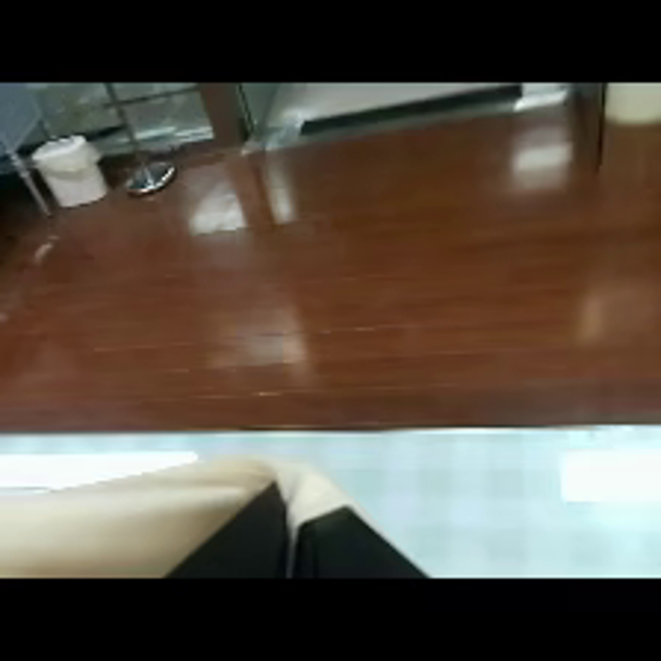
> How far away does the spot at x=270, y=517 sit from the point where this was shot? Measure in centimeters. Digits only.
16.4
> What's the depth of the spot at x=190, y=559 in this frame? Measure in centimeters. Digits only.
13.7
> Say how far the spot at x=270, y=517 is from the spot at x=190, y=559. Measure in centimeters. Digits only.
3.1
